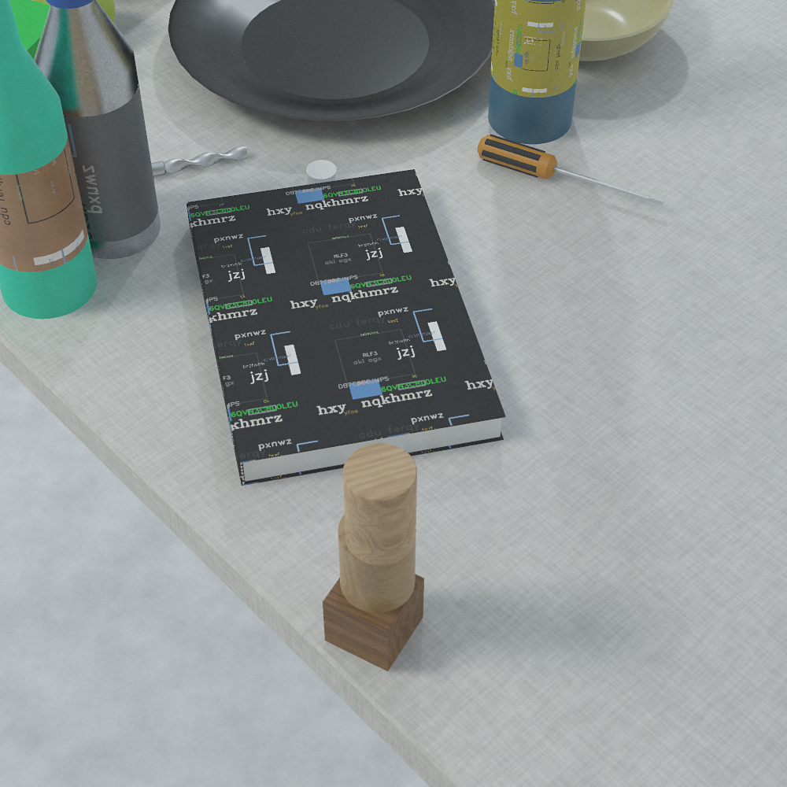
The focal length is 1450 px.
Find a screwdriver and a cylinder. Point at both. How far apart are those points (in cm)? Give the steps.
Screwdriver: pixel (537, 163), depth ≈ 98.2 cm
Cylinder: pixel (380, 504), depth ≈ 64.7 cm
Offset across the image ≈ 22.9 cm
Depth offset = 98.2 − 64.7 = 33.5 cm
Straight-line distance = √(offset across the image² + depth offset²) = √(22.9² + 33.5²) = 40.6 cm
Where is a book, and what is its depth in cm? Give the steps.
Pixel: (338, 326)
Edges: (213, 344), (462, 300)
Size in the image = √((462 − 213)² + (344 − 300)²) = 253 px
Real size ≈ 15.3 cm
Distance from the camera = focal length × real size ÷ size in the image = 1450 × 15.3 ÷ 253 = 87.7 cm
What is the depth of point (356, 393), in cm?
83.4
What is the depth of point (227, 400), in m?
0.831
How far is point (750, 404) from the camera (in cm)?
85.6
